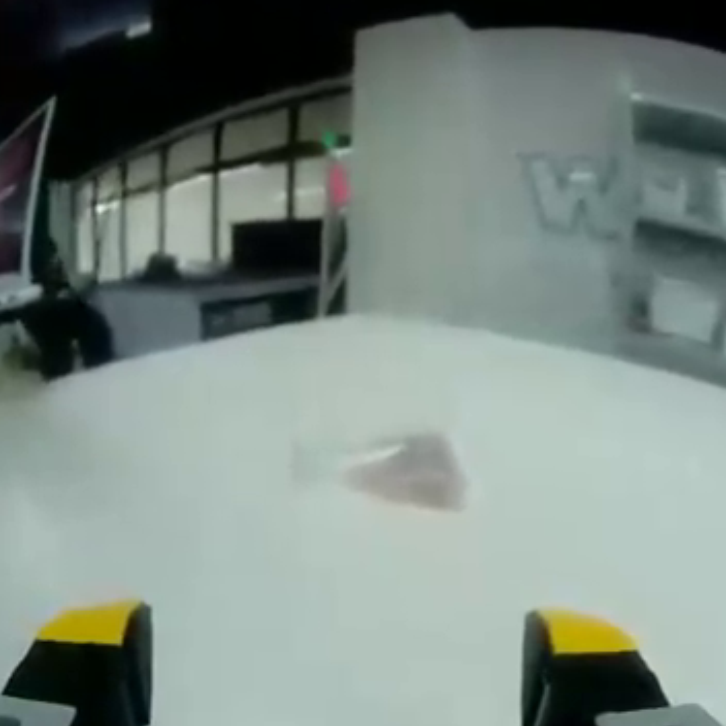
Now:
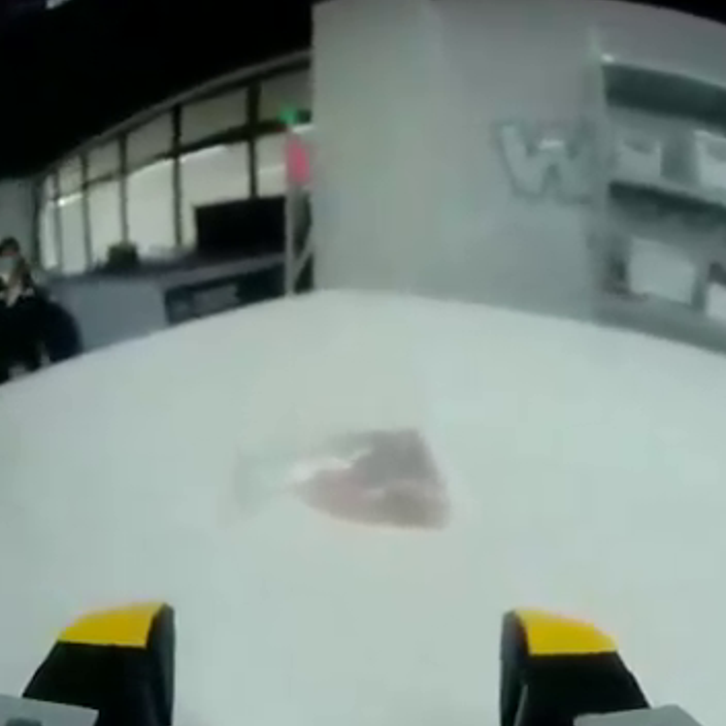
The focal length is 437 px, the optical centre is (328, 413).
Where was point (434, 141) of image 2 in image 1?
[468, 172]
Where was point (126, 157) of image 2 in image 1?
[167, 169]
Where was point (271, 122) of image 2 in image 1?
[310, 144]
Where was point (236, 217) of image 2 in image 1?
[272, 237]
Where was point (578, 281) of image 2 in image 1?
[602, 317]
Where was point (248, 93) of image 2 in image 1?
[289, 114]
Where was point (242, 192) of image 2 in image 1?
[279, 212]
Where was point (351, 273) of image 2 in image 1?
[384, 298]
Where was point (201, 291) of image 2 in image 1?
[236, 307]
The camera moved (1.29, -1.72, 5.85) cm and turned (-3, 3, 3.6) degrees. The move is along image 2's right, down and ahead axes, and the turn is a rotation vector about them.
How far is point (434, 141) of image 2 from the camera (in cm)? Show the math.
Same point in image 1: (468, 172)
Lens distortion: too large to triangulate
Depth ≈ 215.4 cm
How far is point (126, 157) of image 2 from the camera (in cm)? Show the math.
Same point in image 1: (167, 169)
Lens distortion: too large to triangulate
Depth ≈ 377.0 cm
